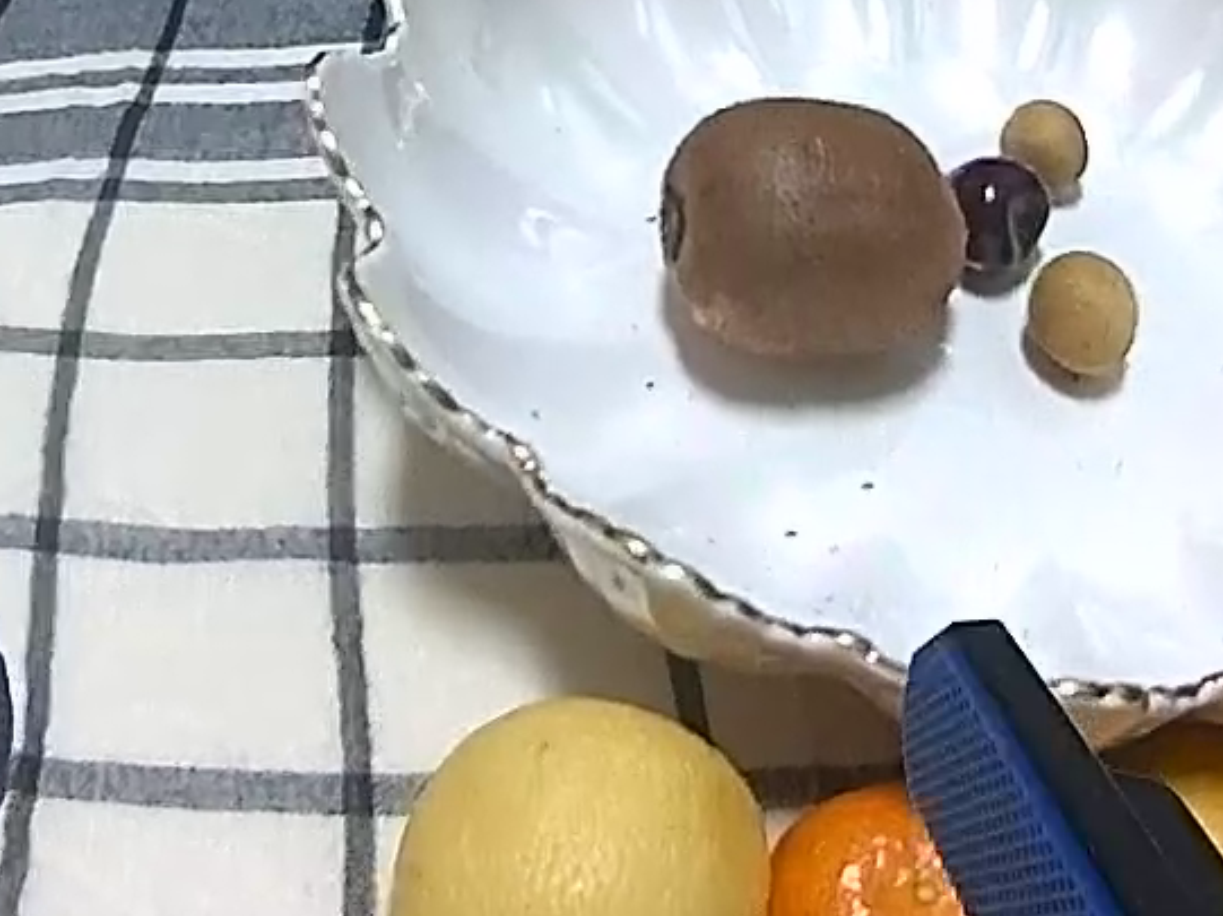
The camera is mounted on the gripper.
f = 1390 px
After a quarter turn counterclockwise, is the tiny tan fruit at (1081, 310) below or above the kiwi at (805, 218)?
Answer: above
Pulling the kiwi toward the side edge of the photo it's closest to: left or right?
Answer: right
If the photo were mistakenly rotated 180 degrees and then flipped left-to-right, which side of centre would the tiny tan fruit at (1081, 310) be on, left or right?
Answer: right
